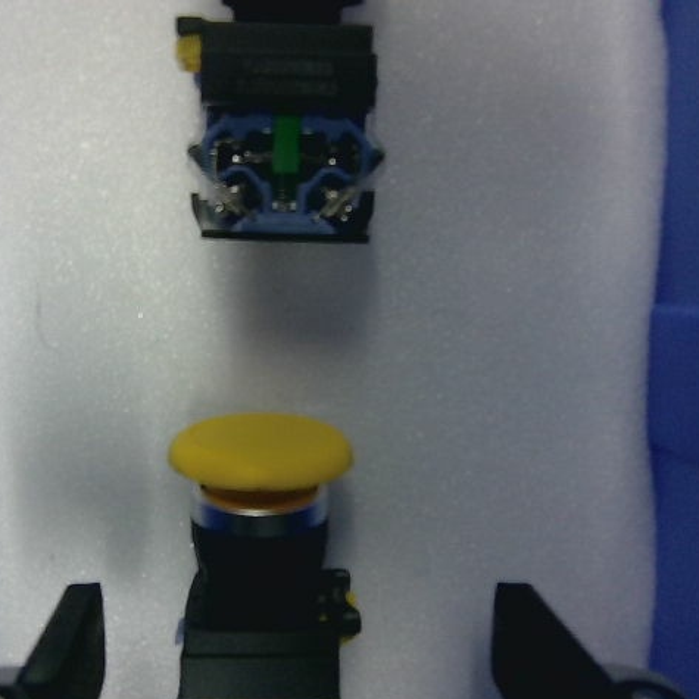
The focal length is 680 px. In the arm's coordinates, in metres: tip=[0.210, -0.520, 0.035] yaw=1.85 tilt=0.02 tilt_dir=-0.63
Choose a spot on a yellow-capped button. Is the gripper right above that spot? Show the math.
Yellow-capped button: at (234, 452)
Where the gripper would land: (305, 599)
Error right in the picture ≈ -0.015 m
Error up in the picture ≈ 0.038 m
Picture right, in the arm's axes = (cos(yaw), sin(yaw)) = (cos(1.85), sin(1.85)) = (-0.276, 0.961)
Picture up, in the arm's axes = (-sin(yaw), cos(yaw)) = (-0.961, -0.276)
Move = error right · picture right + error up · picture up = -0.015 · (-0.276, 0.961) + 0.038 · (-0.961, -0.276) = (-0.032, -0.025) m
New position = tip + move = (0.210, -0.520) + (-0.032, -0.025) = (0.178, -0.545) m
Length of the move = √((-0.032)² + (-0.025)²) = 0.041 m
Lined up (within 0.02 m)? 0.041 ≥ 0.02, so no
